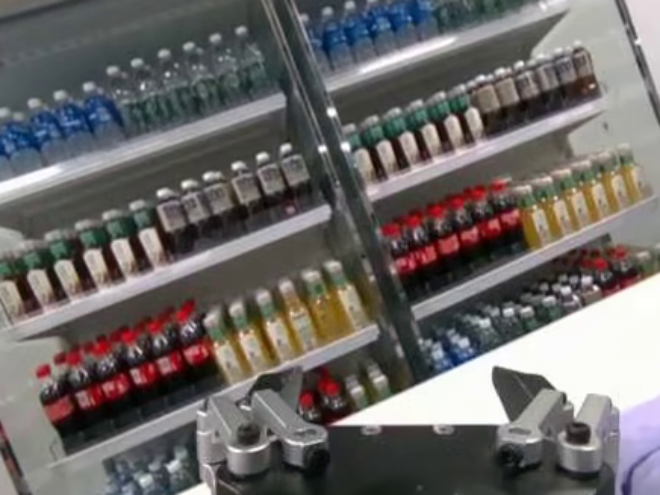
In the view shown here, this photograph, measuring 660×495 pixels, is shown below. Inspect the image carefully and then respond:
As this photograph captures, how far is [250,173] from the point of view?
139.3 centimetres

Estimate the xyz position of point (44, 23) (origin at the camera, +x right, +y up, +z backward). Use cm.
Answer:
(-72.5, 57.1, -133.7)

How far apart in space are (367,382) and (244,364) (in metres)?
0.37

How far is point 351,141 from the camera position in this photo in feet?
4.74

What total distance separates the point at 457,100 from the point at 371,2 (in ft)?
1.29

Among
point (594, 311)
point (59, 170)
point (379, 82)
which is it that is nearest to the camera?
point (594, 311)

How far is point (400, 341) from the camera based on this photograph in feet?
4.28

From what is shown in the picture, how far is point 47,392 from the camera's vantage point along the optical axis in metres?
1.30

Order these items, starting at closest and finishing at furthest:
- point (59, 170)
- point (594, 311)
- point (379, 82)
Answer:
point (594, 311)
point (59, 170)
point (379, 82)

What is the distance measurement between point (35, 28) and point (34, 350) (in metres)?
0.92

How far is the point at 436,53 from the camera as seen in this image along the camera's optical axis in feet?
4.98

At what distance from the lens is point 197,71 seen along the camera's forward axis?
1439 mm

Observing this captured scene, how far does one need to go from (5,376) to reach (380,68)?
4.262 ft

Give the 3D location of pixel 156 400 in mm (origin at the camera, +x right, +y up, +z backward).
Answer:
(-454, -403, -1339)

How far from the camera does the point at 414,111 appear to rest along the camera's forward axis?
1.47 meters

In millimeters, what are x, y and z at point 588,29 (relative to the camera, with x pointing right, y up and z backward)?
(815, 686, -1522)

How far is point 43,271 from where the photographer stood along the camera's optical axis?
1340 millimetres

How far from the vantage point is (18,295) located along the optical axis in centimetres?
133.3

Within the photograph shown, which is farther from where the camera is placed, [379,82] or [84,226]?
[379,82]

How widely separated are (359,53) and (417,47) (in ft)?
0.58

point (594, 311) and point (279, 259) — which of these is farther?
point (279, 259)

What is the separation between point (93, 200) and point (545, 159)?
158.4 cm

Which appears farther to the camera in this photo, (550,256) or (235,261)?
(235,261)
